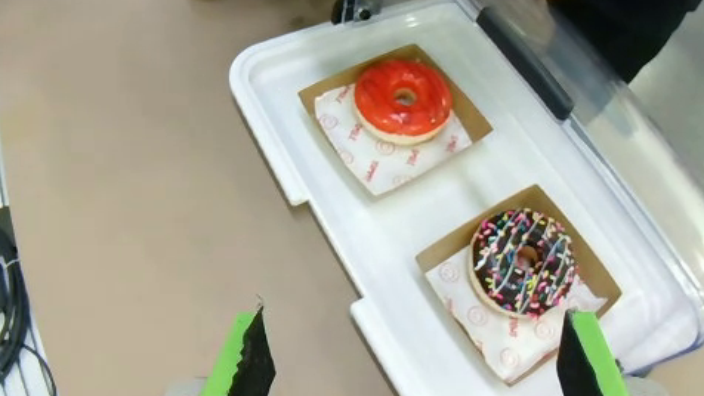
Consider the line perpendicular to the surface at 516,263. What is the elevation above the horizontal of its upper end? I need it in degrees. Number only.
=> 84
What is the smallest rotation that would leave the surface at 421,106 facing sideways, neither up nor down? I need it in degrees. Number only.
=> 81
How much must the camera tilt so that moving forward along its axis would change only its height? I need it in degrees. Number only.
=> 27
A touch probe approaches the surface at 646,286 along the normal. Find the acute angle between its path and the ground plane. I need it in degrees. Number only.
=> 84
